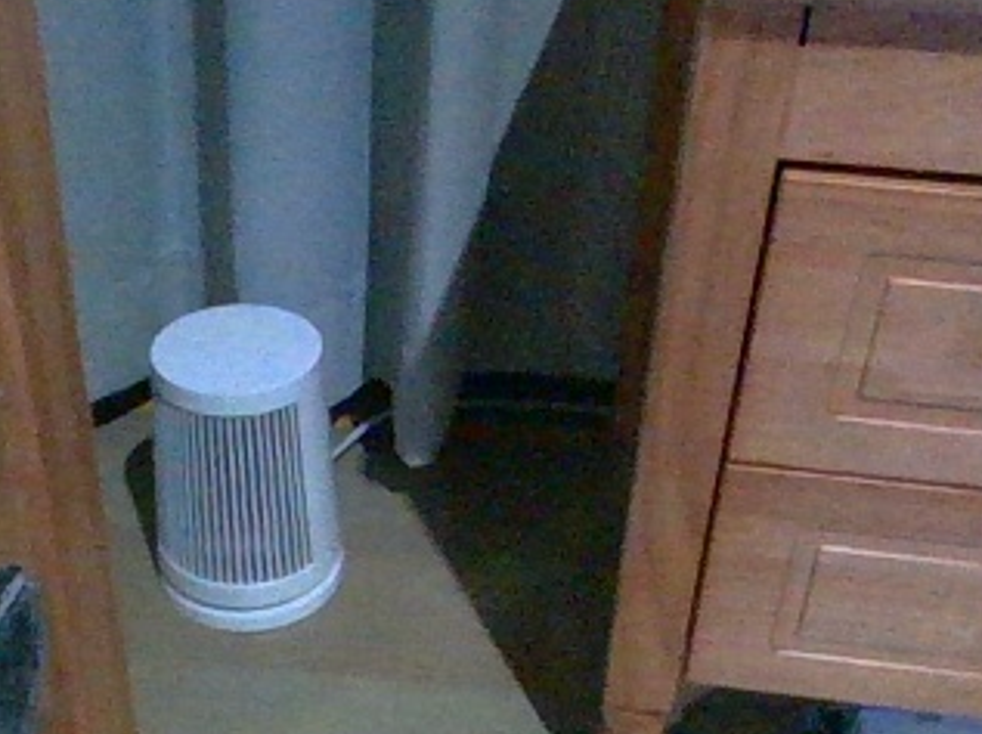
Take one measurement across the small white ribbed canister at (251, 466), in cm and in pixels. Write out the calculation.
Actual size ≈ 11.9 cm
Edges: (156, 470), (333, 464)
Apparent size = √((333 - 156)² + (470 - 464)²) = 177 px
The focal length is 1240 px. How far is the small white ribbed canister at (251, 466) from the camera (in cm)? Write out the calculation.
Distance = focal length · actual size / apparent size = 1240 · 11.9 / 177 = 83.4 cm
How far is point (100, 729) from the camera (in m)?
0.578
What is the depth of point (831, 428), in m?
0.532
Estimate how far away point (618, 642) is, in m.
0.640
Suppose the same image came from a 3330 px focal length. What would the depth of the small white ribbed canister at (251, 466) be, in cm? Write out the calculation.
Distance = focal length · actual size / apparent size = 3330 · 11.9 / 177 = 223.9 cm
